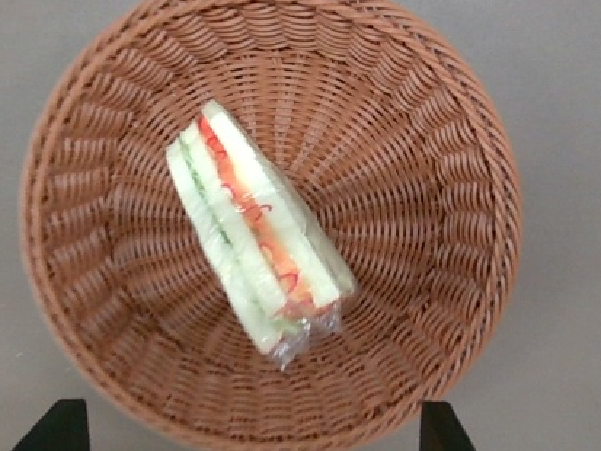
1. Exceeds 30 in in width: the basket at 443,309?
no
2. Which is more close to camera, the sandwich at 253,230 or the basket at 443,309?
sandwich
